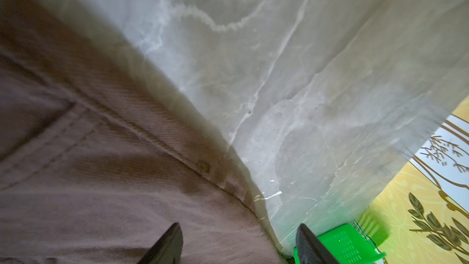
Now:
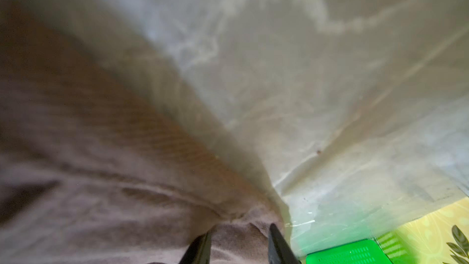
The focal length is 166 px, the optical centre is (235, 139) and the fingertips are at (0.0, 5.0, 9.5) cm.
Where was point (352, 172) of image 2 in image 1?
[286, 133]
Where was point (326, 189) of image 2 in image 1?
[273, 151]
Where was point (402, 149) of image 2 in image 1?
[312, 110]
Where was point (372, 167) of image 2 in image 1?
[299, 128]
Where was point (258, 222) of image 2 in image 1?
[227, 183]
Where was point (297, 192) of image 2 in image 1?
[250, 155]
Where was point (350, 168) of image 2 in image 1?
[282, 128]
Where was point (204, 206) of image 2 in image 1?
[170, 155]
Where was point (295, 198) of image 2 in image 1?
[252, 161]
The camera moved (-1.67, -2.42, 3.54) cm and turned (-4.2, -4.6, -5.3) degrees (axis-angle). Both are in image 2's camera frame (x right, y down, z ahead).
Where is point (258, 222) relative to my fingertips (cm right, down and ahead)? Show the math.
In image 1: (227, 183)
Lens distortion: small
With the camera's turn undone = (227, 183) rotated by (4.2, 4.6, 5.3) degrees = (237, 170)
Parallax in y = 170 - 222 = -52 px
Pixels from centre = 170 - 139 = 31 px
Depth = (focal length * move down - pixels from centre * move ahead) / parallax = (166 * (-2.42) - 31 * 3.54) / (-52) = (-401.72 - 109.74) / (-52) = -511.46 / (-52) = 9.8 cm
Right of the camera: about 1.3 cm
Down from the camera: about 4.6 cm
From the fingertips = (right, down, depth) - fingertips = (1.3, 4.6, 9.8) - (0.0, 5.0, 9.5) = (1.3, -0.4, 0.3) cm
Between the fingers? yes
